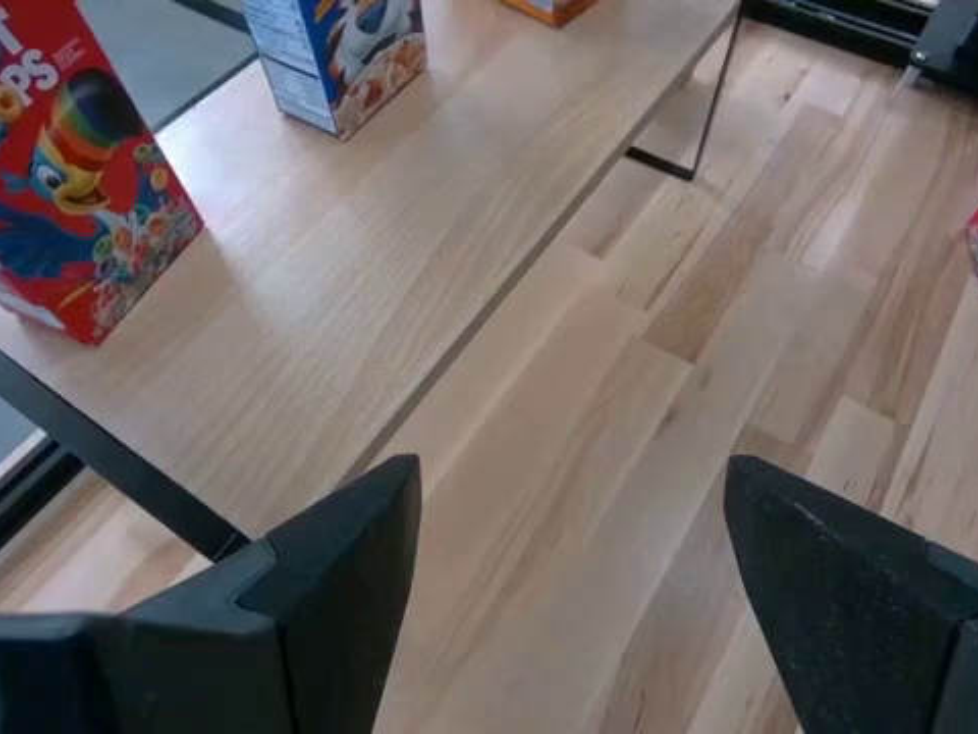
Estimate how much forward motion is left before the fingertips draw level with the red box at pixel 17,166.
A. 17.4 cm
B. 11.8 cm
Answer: B
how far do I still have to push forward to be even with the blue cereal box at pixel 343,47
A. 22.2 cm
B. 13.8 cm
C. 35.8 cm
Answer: A
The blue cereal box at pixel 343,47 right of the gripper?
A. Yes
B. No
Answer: B
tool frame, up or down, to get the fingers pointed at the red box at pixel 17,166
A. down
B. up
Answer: B
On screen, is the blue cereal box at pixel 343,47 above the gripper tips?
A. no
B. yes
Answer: B
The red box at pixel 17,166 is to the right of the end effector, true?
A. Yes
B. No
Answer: B
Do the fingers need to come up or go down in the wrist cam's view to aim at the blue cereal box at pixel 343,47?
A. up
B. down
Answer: A
